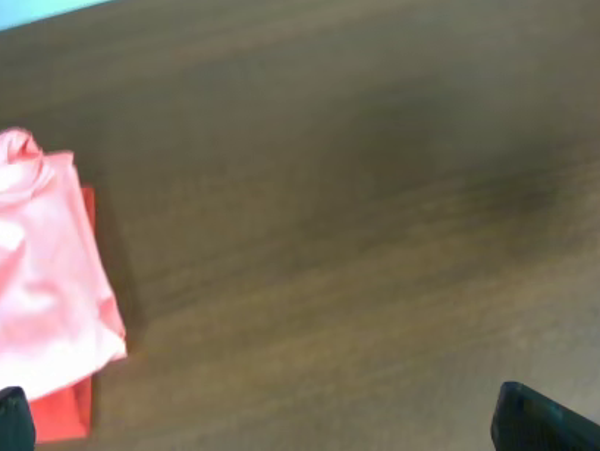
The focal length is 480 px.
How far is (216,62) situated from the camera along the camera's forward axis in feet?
1.708

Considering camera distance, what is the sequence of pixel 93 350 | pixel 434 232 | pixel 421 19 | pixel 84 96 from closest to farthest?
pixel 93 350
pixel 434 232
pixel 84 96
pixel 421 19

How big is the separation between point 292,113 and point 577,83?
28.4 cm

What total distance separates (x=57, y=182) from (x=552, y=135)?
449mm

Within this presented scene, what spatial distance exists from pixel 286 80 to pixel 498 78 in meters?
0.214

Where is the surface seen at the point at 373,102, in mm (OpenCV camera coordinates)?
(73, -123, 489)

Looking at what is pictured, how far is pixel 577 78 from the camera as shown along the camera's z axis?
19.50 inches

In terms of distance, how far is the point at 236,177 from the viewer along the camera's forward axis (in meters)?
0.448

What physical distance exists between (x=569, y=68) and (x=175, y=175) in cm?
40.9

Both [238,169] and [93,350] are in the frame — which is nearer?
[93,350]

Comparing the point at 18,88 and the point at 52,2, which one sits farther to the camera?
the point at 52,2

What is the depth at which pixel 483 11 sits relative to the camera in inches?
21.51

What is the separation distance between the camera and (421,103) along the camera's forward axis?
48.6cm

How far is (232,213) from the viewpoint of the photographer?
43.0 cm

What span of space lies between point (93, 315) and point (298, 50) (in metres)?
0.349

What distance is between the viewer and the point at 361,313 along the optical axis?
0.384 m

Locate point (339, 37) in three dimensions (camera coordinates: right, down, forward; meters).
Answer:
(0.042, -0.206, 0.533)

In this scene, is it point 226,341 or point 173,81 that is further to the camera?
point 173,81

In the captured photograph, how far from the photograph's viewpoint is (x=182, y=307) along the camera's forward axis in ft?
1.274

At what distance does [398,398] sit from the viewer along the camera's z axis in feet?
1.159

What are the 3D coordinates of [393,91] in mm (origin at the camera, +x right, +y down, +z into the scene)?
(94, -135, 494)

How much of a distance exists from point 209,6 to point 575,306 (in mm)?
490

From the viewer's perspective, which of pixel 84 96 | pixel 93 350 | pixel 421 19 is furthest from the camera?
pixel 421 19
